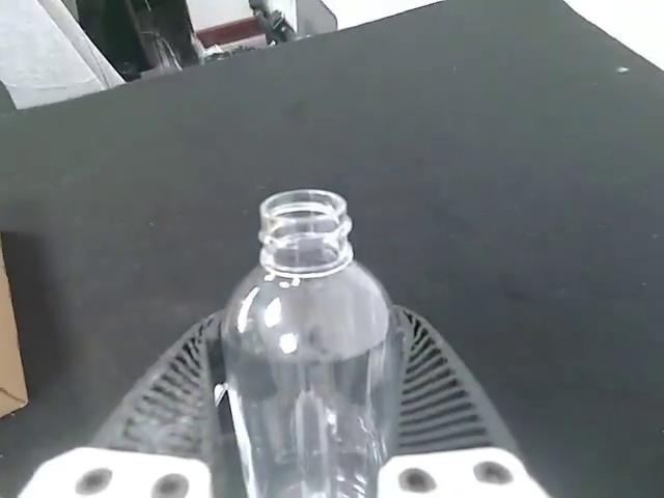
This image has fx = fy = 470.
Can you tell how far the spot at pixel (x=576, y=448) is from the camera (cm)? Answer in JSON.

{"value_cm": 23.2}

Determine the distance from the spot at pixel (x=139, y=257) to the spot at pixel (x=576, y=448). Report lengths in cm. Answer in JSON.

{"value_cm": 27.6}

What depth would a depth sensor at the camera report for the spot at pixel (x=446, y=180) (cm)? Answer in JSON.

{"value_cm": 32.9}

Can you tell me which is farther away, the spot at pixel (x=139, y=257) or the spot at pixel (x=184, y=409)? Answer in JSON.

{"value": "spot at pixel (x=139, y=257)"}

